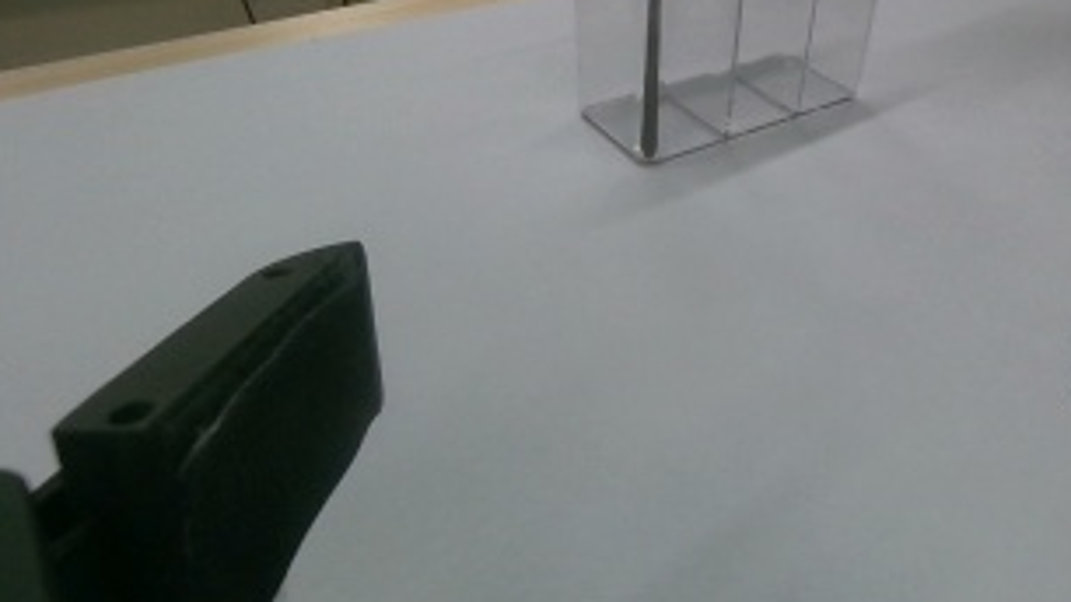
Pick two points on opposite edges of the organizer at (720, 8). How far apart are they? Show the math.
Physical size ≈ 13.0 cm
Edge pixels: (579, 14), (873, 2)
Size in pixels = √((873 − 579)² + (14 − 2)²) = 294 px
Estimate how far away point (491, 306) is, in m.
0.246
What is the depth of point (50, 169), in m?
0.302
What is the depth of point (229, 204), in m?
0.287
